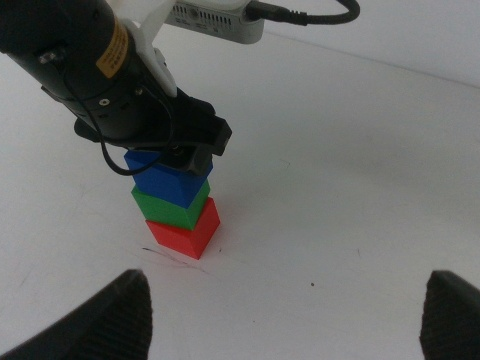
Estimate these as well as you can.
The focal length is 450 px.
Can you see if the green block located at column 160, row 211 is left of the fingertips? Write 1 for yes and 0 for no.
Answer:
1
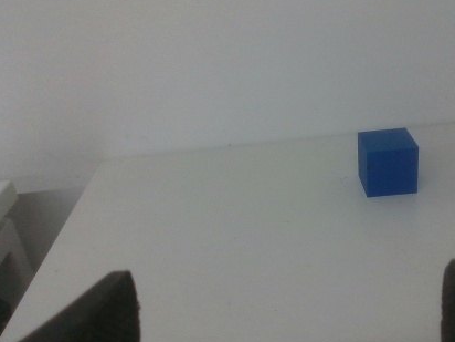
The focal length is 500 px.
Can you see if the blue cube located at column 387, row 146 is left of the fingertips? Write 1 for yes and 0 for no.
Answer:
0
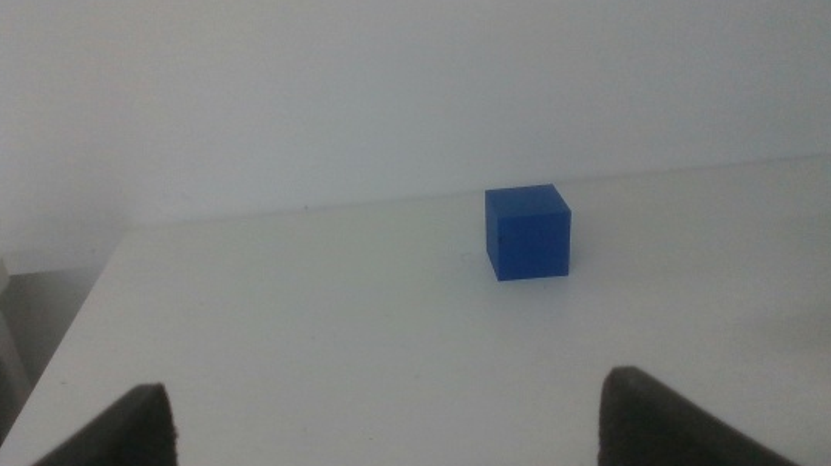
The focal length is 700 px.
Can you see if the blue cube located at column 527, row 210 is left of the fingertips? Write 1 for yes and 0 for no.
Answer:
0
